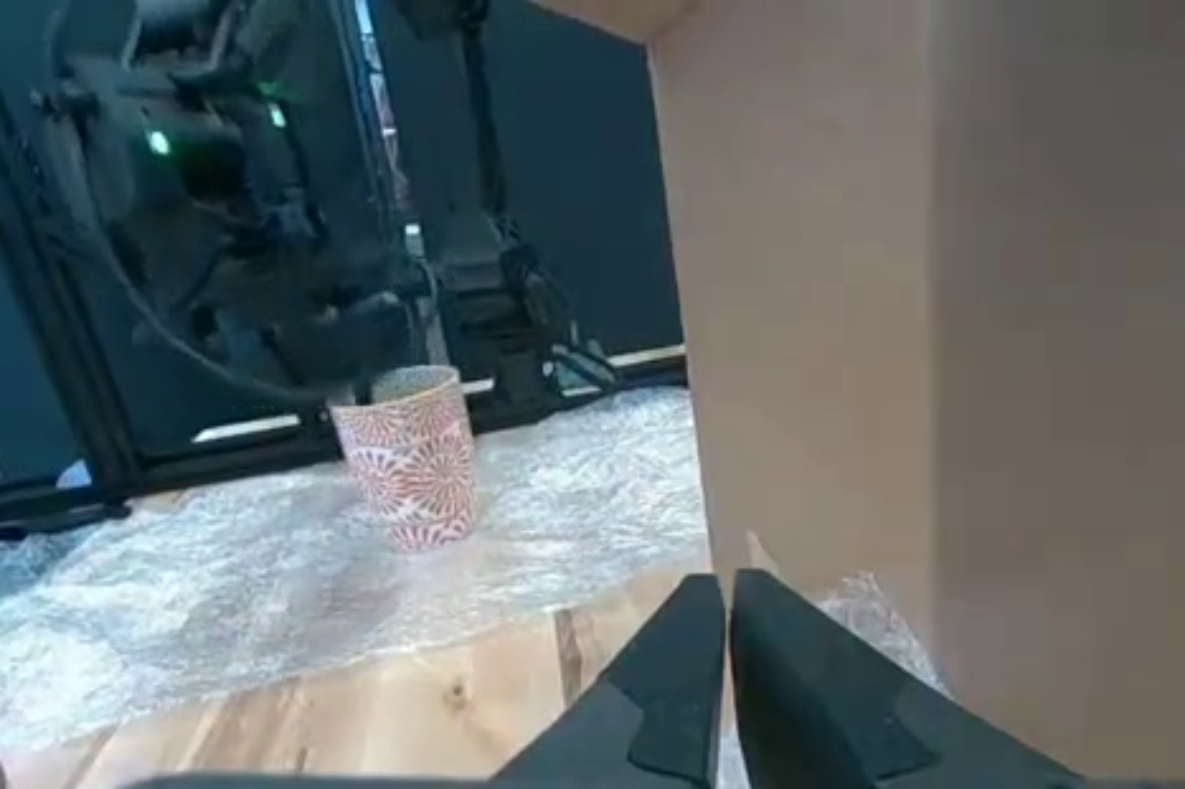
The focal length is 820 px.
To tow the bubble wrap at [209, 597] toward the nearer side edge of the picture, do you pull it left? Answer in JSON.
=> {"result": "yes"}
Sharing only one half of the picture, left or right, which half would mostly leave out the bubble wrap at [209, 597]? Answer in JSON.
=> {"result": "right"}
